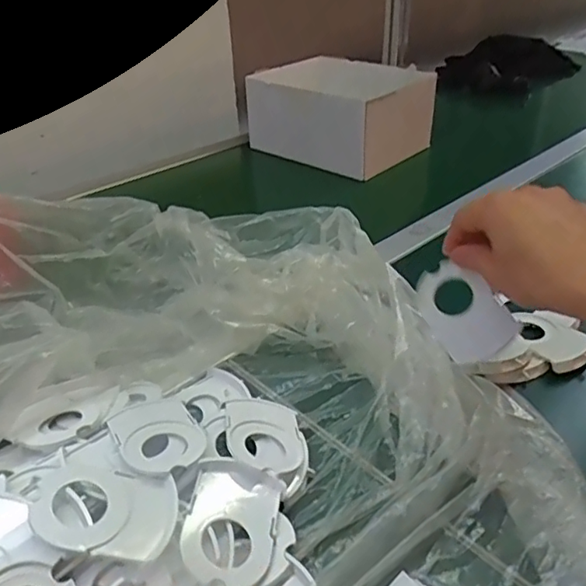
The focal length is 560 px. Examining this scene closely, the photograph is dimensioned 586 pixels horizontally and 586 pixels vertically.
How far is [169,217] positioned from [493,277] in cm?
29.3

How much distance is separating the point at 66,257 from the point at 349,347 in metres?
0.253

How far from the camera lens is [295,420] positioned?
1.375 ft

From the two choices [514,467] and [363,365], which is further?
[363,365]

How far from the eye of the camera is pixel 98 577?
0.310 metres

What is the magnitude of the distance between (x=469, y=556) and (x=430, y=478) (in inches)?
1.91

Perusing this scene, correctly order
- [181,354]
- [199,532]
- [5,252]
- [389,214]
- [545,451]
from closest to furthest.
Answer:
[199,532]
[545,451]
[5,252]
[181,354]
[389,214]

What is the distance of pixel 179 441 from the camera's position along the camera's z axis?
37.9 cm

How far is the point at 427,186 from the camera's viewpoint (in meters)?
0.903

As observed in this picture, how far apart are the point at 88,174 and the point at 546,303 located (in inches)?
37.06

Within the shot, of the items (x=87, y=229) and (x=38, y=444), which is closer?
(x=38, y=444)

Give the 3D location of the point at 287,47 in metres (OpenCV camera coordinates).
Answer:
(-0.011, -0.546, 1.233)

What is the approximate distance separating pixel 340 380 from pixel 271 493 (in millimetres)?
114

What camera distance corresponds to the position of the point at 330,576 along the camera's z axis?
320 millimetres

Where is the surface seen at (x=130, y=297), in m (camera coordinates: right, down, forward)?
(-0.151, 0.004, 0.515)

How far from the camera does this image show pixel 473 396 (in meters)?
0.415

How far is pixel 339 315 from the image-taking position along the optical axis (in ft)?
1.525

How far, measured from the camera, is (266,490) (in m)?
0.361

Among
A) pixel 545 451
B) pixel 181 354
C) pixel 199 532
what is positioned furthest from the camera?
pixel 181 354

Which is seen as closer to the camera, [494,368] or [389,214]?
[494,368]

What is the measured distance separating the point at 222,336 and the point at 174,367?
2.20 inches

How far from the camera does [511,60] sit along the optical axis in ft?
4.346

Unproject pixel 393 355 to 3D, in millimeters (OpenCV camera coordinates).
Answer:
(78, 49, 432)
